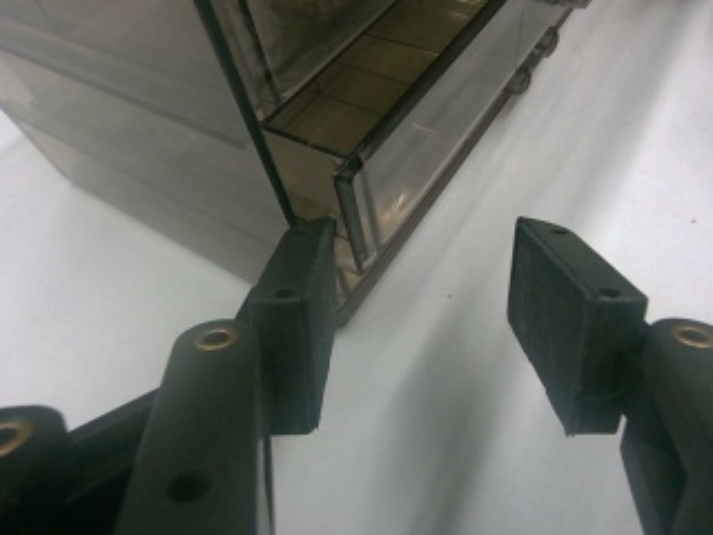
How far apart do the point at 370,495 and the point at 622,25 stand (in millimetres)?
220

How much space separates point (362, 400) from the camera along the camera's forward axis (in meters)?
0.130

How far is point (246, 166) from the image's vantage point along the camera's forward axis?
0.299 ft

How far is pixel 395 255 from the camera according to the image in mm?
154

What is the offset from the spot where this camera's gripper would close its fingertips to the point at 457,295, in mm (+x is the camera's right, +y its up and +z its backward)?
(12, -6, -33)

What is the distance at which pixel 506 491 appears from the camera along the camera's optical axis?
11.2cm

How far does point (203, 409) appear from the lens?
6.1 centimetres

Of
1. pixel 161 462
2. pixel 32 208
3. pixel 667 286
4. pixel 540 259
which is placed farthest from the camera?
pixel 32 208

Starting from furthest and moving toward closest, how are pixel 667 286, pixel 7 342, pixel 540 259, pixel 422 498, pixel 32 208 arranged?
pixel 32 208 → pixel 7 342 → pixel 667 286 → pixel 422 498 → pixel 540 259

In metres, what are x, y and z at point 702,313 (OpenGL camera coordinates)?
(0.097, -0.013, -0.128)

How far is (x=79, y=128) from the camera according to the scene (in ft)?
0.449

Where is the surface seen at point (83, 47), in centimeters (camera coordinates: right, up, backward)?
(-5.4, 4.3, -9.9)

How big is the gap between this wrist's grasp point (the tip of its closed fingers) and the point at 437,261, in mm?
41

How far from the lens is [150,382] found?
0.143 metres

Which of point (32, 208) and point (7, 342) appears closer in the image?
point (7, 342)

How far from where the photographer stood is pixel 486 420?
12.2 cm

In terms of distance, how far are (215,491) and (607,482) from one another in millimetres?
98

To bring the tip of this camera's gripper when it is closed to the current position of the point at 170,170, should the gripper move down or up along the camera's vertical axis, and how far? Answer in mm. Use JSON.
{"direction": "up", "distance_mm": 25}

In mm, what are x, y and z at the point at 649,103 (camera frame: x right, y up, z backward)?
(113, 63, -177)

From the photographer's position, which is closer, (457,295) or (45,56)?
(45,56)

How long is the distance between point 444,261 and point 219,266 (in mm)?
74

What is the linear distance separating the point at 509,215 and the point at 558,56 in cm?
9.2

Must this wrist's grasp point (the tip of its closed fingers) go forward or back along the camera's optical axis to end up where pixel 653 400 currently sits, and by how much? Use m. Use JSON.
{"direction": "back", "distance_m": 0.047}

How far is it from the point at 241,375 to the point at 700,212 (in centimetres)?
15.2

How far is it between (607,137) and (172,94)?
0.493 ft

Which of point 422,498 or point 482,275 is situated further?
point 482,275

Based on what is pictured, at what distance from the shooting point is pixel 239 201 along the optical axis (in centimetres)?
10.7
